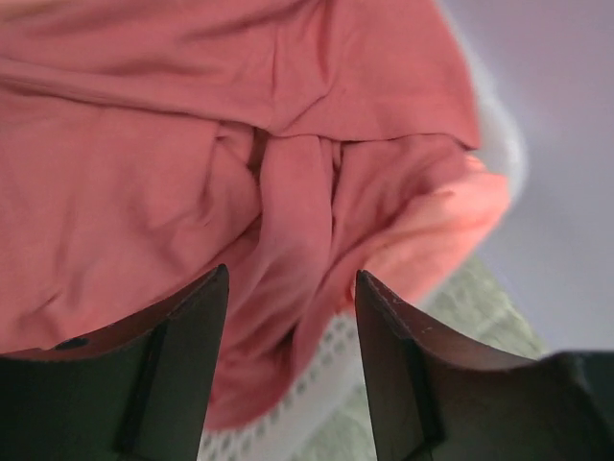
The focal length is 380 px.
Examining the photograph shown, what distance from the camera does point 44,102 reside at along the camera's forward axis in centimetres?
16.5

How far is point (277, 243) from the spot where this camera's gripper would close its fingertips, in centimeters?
4.9

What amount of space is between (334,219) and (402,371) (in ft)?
0.469

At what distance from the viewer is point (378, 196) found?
217 mm

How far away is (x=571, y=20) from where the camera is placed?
0.177 meters

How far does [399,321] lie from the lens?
0.308ft

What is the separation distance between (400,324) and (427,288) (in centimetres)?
12.9

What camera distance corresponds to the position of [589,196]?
0.232 meters

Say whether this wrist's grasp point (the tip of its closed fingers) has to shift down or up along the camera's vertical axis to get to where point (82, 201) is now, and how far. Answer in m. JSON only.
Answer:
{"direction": "up", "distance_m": 0.032}

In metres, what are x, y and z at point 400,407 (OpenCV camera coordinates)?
(0.020, 0.037, 0.079)

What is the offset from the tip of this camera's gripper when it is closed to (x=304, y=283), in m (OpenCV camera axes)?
(0.005, 0.011, 0.061)

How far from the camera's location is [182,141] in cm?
18.2

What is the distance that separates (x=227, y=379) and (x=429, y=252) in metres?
0.135

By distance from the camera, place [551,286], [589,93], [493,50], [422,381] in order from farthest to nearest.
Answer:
[551,286] → [493,50] → [589,93] → [422,381]

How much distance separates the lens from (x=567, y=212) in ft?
0.831

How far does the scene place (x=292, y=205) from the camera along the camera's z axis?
0.199 metres

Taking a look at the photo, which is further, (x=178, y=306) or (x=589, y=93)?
(x=589, y=93)

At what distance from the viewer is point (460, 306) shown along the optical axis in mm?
349

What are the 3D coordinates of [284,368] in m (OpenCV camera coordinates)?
(-0.012, 0.078, 0.215)

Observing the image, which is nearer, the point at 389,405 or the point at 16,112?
the point at 389,405

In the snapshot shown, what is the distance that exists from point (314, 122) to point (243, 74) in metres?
0.046

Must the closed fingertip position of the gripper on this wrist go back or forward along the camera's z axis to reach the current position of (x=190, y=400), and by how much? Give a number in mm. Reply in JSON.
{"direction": "back", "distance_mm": 46}

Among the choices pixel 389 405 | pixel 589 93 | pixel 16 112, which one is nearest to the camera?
pixel 389 405

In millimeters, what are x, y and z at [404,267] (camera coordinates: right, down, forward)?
(57, 20, 216)

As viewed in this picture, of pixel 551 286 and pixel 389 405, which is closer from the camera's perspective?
pixel 389 405

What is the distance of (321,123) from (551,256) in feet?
0.713
